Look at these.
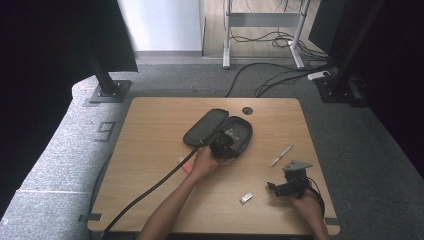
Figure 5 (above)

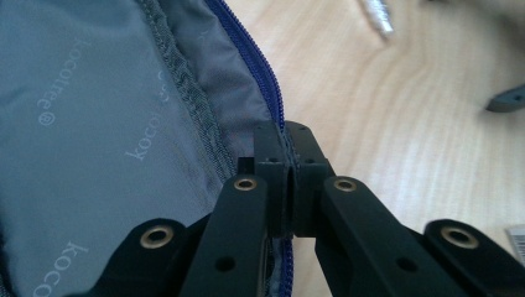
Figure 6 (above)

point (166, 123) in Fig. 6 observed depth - 5.0 inches.
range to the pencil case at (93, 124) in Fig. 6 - 4.7 inches.
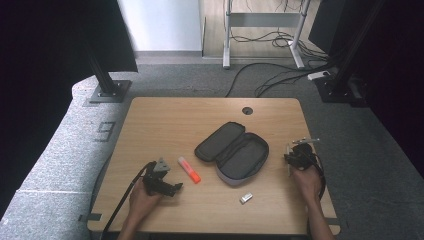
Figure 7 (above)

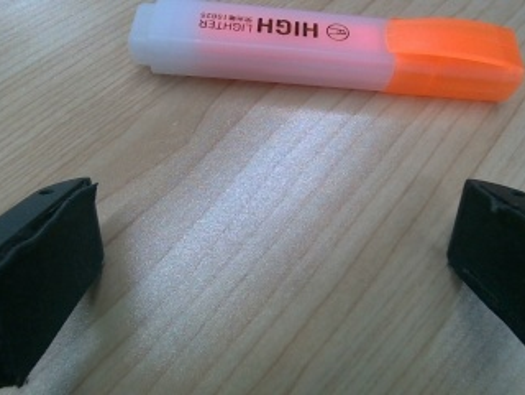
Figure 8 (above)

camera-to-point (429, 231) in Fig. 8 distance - 3.9 inches.
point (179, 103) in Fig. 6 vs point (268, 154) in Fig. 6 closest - Point (268, 154) in Fig. 6.
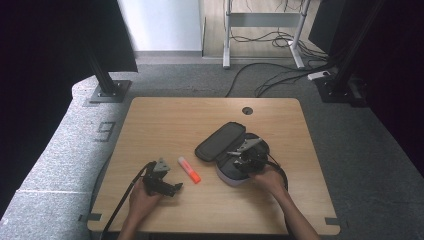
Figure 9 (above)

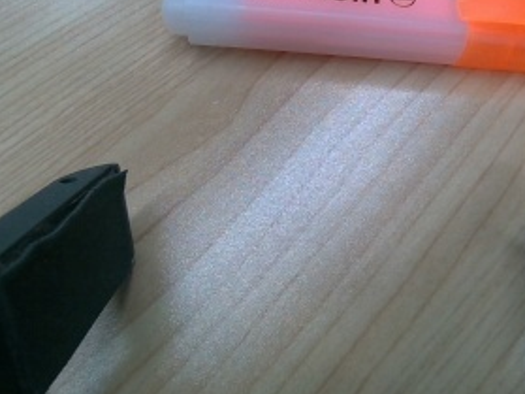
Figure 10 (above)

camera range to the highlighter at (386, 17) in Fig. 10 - 4.0 inches.
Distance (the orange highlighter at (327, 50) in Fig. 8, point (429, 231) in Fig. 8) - 2.4 inches.
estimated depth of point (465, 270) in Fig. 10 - 3.5 inches.
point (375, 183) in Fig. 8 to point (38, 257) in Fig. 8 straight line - 3.4 inches.
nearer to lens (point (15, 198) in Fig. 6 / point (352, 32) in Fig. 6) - Point (15, 198) in Fig. 6.
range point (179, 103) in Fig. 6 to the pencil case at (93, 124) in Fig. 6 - 1.5 inches.
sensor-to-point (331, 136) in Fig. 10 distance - 4.1 inches.
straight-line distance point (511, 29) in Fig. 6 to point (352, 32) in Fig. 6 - 5.3 inches.
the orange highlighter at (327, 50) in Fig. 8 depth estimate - 4.2 inches.
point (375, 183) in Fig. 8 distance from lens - 4.1 inches.
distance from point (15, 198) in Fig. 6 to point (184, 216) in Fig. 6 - 2.5 inches.
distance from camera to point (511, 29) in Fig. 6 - 8.0 inches.
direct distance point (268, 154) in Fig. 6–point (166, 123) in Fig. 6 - 2.5 inches.
